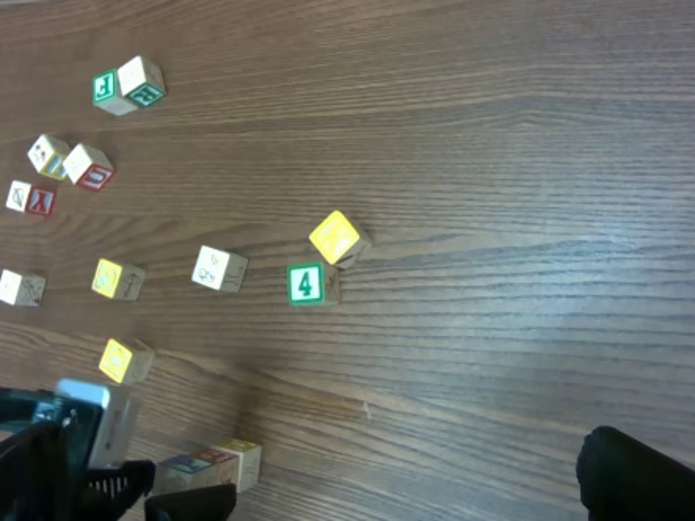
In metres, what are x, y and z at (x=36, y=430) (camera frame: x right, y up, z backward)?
(-0.053, -0.029, -0.084)

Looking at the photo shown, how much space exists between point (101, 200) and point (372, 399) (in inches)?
13.49

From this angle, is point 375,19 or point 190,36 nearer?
point 375,19

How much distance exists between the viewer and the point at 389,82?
1.329 feet

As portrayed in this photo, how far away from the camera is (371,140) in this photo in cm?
40.5

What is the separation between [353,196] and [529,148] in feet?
0.438

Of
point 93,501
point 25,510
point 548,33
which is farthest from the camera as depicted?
point 548,33

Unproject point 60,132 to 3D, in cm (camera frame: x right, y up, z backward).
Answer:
(-31.4, 14.0, -54.8)

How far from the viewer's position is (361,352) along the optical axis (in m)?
0.384

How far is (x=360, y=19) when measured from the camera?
0.423m

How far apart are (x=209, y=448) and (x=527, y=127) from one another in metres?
0.331

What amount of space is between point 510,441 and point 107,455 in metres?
0.246

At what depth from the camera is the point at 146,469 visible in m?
0.348

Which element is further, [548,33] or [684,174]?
[548,33]

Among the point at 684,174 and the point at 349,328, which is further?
the point at 349,328

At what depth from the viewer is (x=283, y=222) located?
0.425 meters

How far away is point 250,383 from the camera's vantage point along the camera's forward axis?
1.368ft

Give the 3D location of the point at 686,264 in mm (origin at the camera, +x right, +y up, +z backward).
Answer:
(207, -2, -313)

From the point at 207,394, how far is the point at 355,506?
0.154 metres

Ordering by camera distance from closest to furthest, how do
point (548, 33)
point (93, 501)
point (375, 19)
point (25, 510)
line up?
point (25, 510) < point (93, 501) < point (548, 33) < point (375, 19)

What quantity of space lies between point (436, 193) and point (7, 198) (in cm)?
44.7

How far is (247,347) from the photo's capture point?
42.3cm

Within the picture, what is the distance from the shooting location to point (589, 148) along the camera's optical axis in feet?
1.125
